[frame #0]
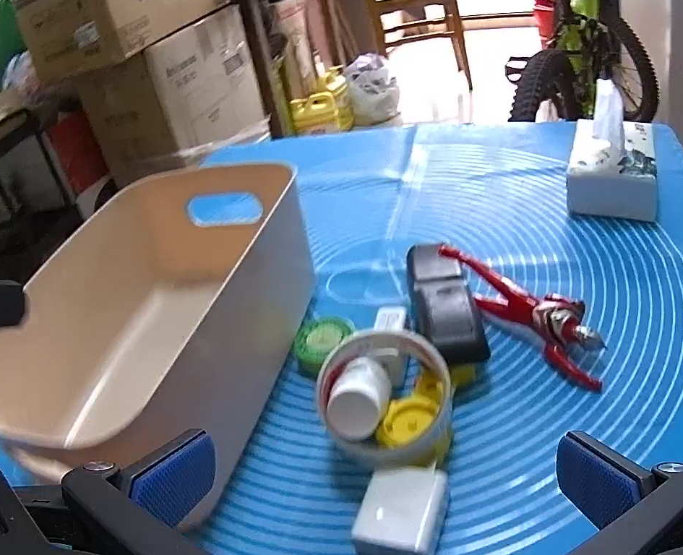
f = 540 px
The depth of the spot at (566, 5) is 0.953 m.
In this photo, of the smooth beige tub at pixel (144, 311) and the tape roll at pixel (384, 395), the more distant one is the smooth beige tub.
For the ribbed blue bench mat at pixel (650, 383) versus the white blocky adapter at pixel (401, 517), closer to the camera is the white blocky adapter.
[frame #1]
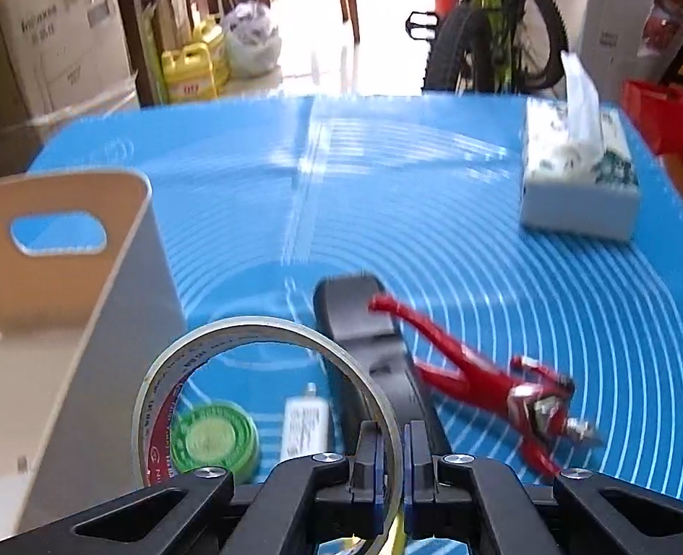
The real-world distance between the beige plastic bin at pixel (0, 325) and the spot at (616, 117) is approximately 0.543 m.
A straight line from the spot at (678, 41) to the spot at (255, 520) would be 1.297 m long.
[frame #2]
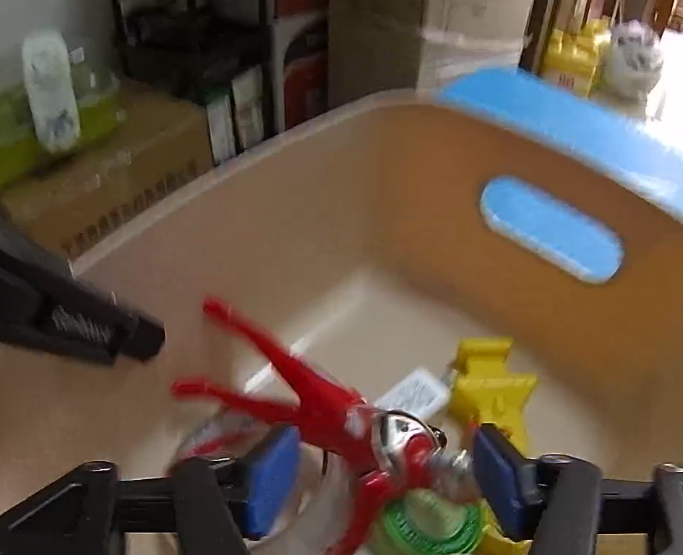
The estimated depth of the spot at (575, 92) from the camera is 1.331 m.
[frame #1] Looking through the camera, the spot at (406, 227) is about 0.412 m away.
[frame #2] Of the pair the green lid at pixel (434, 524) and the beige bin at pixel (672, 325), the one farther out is the beige bin.
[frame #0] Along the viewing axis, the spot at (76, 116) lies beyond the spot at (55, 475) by 0.861 m.
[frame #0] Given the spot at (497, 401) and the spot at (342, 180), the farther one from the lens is the spot at (342, 180).
